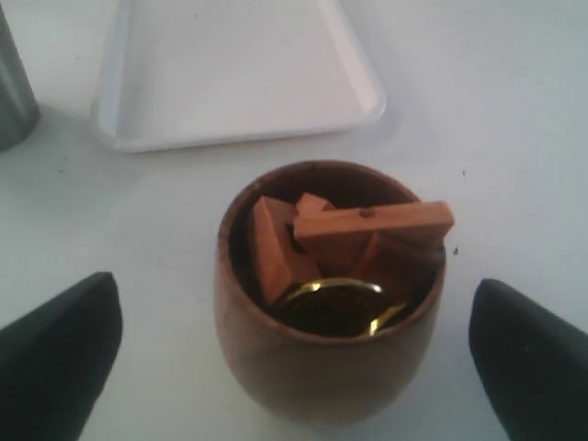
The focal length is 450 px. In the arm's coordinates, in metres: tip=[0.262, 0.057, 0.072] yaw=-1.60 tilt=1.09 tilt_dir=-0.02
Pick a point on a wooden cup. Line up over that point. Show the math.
Wooden cup: pixel (322, 377)
Going straight down, the gripper lands at: (298, 338)
Gap right in the picture ≈ 0.006 m
Gap up in the picture ≈ -0.010 m
Picture right, in the arm's axes = (cos(yaw), sin(yaw)) = (cos(-1.60), sin(-1.60)) = (-0.029, -1.000)
Picture up, in the arm's axes = (-sin(yaw), cos(yaw)) = (1.000, -0.029)
Move = gap right × picture right + gap up × picture up = 0.006 × (-0.029, -1.000) + (-0.010) × (1.000, -0.029) = (-0.010, -0.006) m
Goal = tip + move = (0.262, 0.057) + (-0.010, -0.006) = (0.252, 0.051) m
Length of the move = √((-0.010)² + (-0.006)²) = 0.012 m
Lined up already (within 0.02 m)? 0.012 < 0.02, so yes
